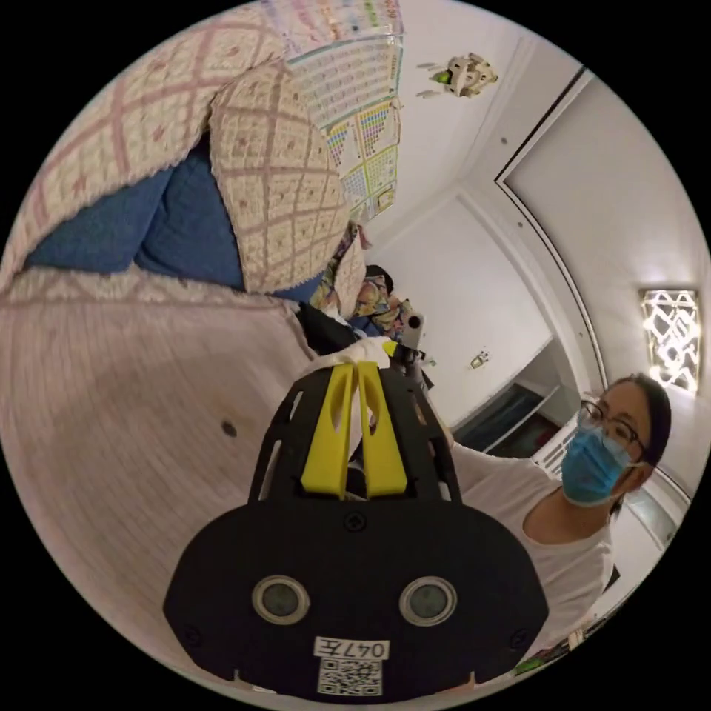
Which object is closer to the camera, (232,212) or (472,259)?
(232,212)

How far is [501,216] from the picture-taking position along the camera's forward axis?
2.084 metres

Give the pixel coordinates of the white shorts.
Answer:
(356, 354)

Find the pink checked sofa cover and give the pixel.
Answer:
(109, 385)

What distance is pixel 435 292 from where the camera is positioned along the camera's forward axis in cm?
253.5

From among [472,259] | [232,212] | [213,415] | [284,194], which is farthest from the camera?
[472,259]

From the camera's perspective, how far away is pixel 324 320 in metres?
0.963

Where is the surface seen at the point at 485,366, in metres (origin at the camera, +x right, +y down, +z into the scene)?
(1.846, 0.089, 2.665)

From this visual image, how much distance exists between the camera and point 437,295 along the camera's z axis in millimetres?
2539

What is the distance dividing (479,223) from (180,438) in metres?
3.466

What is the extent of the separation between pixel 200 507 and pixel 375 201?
225.1cm

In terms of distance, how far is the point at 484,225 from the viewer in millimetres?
2220

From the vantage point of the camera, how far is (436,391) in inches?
110.92

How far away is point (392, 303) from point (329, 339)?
5.709ft

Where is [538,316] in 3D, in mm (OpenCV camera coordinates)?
(2759, -662, 2416)

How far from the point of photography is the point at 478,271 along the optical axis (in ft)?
7.906

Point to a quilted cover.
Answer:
(273,178)

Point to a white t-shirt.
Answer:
(564, 549)

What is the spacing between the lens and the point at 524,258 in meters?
2.203

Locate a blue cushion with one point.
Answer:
(178,229)

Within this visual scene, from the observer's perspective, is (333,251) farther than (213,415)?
Yes

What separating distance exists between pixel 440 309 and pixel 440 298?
14.7 cm
